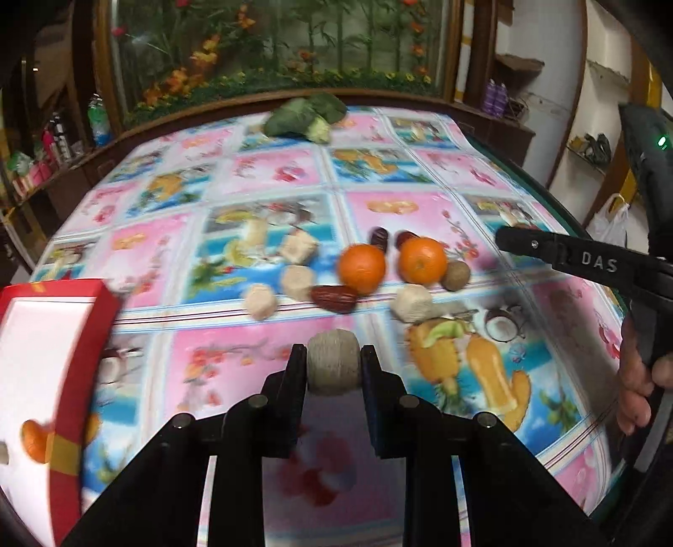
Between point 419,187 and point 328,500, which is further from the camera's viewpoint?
point 419,187

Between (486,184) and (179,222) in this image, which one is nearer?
(179,222)

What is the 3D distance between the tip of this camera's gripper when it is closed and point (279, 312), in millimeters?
52

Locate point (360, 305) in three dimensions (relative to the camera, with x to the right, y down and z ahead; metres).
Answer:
(0.018, 0.013, 0.170)

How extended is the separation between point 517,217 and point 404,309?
0.236 meters

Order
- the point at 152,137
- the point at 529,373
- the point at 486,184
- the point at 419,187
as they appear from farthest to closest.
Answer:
the point at 152,137
the point at 486,184
the point at 419,187
the point at 529,373

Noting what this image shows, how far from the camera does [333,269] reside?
190mm

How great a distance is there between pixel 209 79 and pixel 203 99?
0.112 m

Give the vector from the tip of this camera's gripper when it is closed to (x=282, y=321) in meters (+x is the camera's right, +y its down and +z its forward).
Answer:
(-0.032, -0.012, 0.030)

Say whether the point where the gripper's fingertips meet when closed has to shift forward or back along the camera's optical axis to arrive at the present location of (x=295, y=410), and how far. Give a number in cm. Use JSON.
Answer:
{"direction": "back", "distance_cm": 5.4}

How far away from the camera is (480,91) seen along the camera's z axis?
0.968 metres

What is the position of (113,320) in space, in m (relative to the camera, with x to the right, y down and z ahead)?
(-0.174, 0.028, 0.149)

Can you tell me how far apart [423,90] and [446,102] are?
13.9cm

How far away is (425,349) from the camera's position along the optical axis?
0.149 meters

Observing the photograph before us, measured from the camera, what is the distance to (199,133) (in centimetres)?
41.8

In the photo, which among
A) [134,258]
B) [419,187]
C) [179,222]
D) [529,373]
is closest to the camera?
[529,373]

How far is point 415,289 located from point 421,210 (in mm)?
129

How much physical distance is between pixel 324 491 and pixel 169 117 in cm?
139.3

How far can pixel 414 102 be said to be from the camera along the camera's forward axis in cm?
100.6

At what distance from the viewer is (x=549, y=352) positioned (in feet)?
0.462

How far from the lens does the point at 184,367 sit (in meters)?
0.135

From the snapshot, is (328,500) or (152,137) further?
(152,137)

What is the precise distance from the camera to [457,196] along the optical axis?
27.3 centimetres

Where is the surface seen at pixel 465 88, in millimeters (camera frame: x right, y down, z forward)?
(780, -1159, 1056)

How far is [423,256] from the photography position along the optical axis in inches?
6.35

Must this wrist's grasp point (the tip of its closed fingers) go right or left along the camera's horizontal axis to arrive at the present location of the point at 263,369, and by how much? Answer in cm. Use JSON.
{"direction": "left", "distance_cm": 3.9}

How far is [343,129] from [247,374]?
1.447 ft
